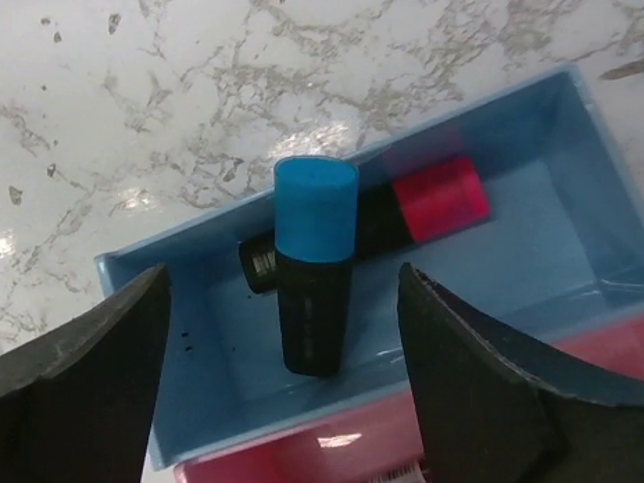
[request] Give me the depth of point [269, 367]. [inches] Format: JSON
[reply] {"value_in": 9.7}
[request] Which of point [107, 196] and point [221, 432] is at the front, depth-wise? Format: JSON
[reply] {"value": "point [221, 432]"}
[request] What depth does the camera see point [224, 385] at in inches? Format: JSON
[reply] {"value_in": 9.2}
[request] What's the range from the camera to point [397, 351] in inches? Format: JSON
[reply] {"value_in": 9.3}
